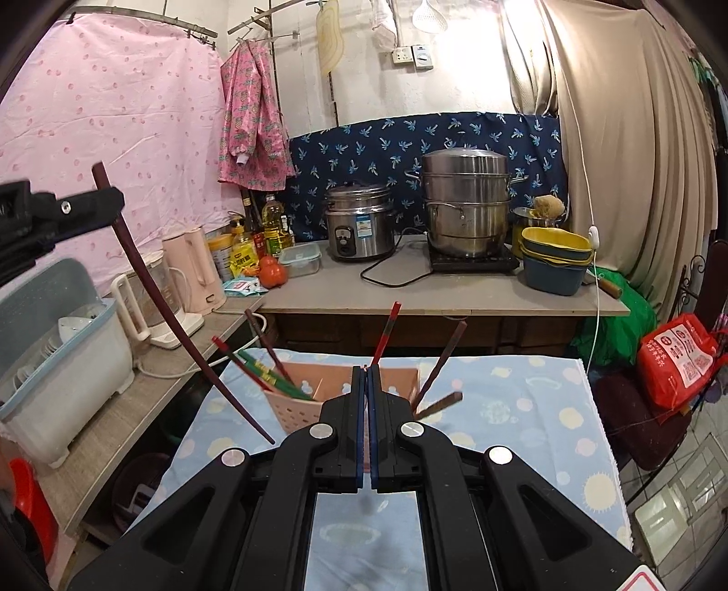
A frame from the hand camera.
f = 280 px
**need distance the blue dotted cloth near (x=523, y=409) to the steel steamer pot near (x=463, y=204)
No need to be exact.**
It comes to 0.56 m.

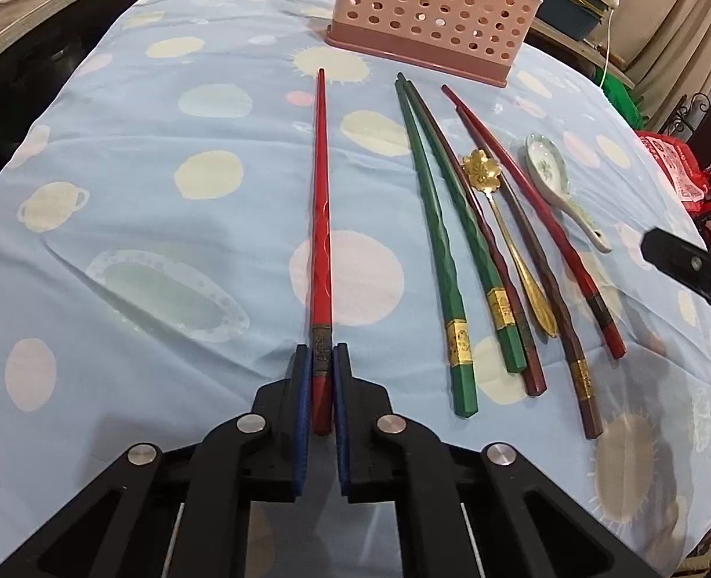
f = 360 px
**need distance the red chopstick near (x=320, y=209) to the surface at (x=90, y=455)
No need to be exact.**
It comes to 0.14 m.

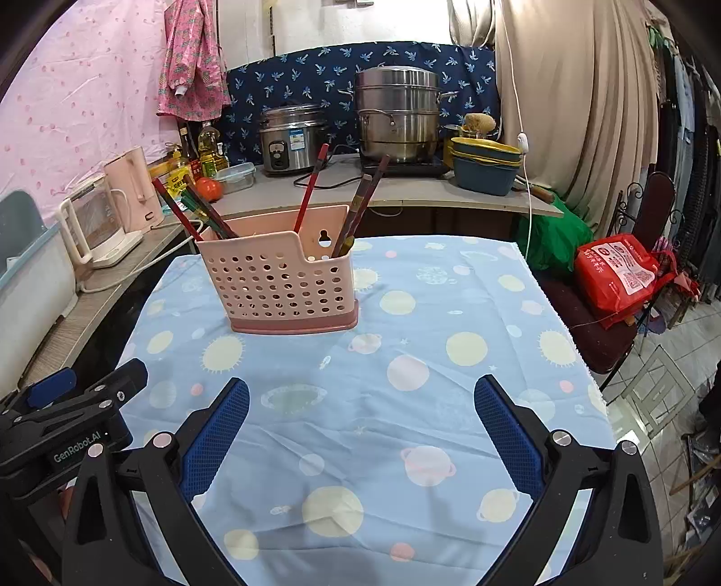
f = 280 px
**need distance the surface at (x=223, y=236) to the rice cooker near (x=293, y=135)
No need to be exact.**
It comes to 0.72 m.

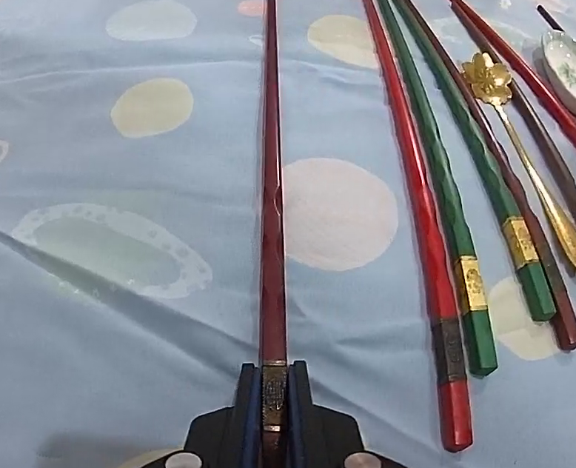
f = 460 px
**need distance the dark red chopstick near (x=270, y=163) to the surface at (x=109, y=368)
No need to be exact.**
It comes to 0.09 m.

